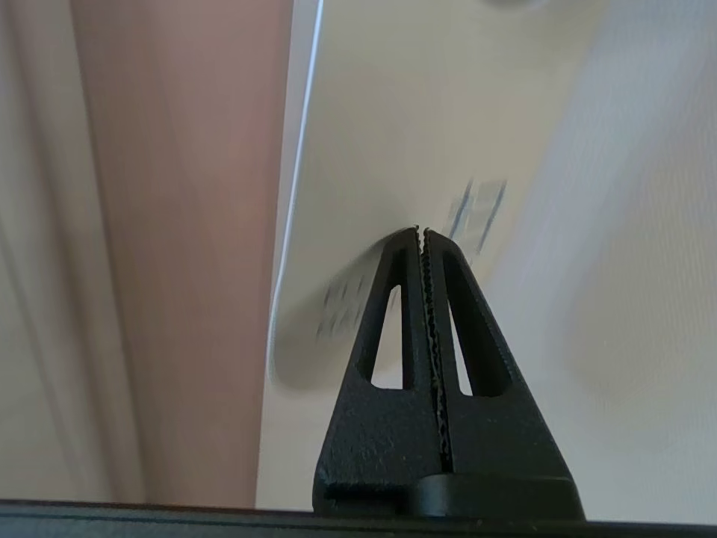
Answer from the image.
Looking through the camera, pixel (695,483) is about seven inches away.
From the viewpoint of this photo, pixel (205,311) is twenty inches away.
Of pixel (19,41) and pixel (132,235), the camera is farther from pixel (132,235).
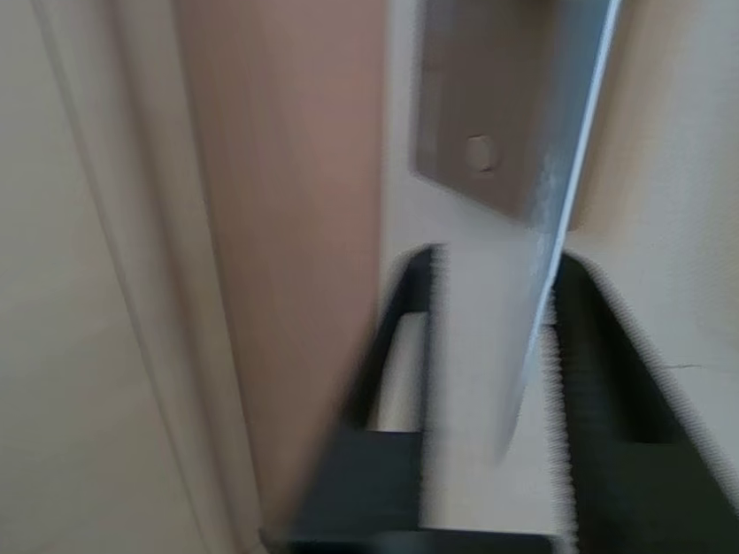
Looking through the camera, pixel (122,499) is about twenty-seven inches away.
From the viewpoint of this photo, pixel (35,236) is nineteen inches away.
Of pixel (503,474) and pixel (165,110), the camera is farther from pixel (165,110).
